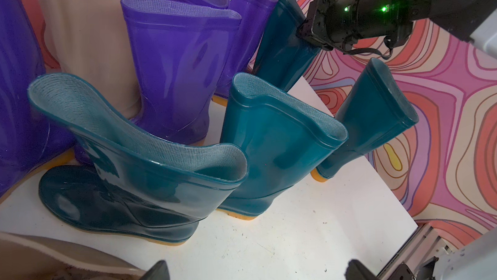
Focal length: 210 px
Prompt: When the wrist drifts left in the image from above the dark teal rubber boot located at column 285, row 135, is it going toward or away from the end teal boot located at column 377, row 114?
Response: away from

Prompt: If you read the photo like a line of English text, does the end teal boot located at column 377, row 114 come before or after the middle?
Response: after

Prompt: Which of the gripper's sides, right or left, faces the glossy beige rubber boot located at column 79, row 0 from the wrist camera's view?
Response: left

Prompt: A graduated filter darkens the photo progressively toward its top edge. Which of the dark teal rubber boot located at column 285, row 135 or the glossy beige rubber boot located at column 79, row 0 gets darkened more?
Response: the glossy beige rubber boot

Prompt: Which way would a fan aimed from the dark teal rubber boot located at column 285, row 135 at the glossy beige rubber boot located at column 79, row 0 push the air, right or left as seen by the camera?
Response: left

